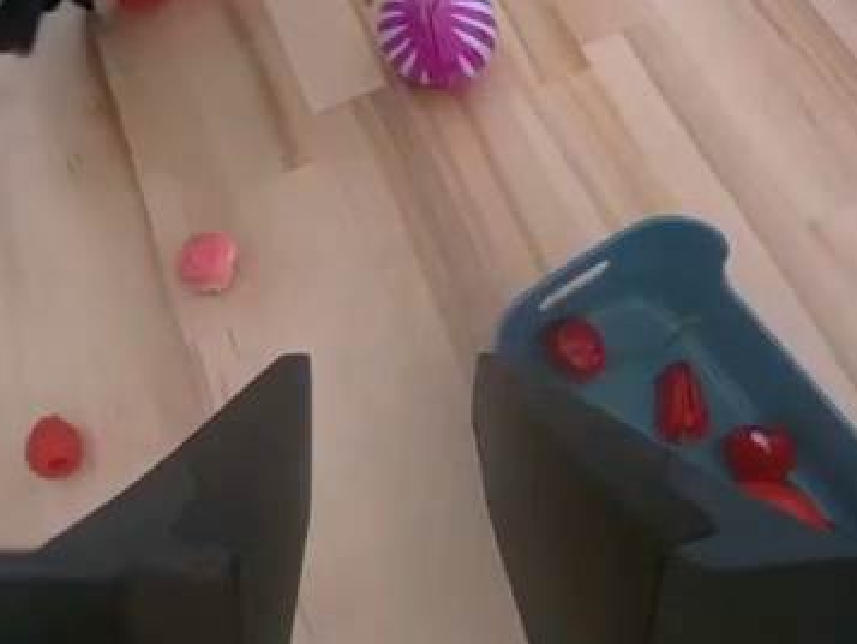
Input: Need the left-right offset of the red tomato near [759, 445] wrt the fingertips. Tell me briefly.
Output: 0.152 meters to the right or so.
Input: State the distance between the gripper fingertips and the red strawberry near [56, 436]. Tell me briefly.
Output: 0.263 meters in a straight line.
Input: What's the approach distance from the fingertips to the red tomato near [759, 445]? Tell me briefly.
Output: Still 0.153 meters.
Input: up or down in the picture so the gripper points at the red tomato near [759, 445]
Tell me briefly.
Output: Direction: down.
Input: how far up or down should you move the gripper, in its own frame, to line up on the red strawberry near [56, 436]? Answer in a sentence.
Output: Move 0.136 meters down.
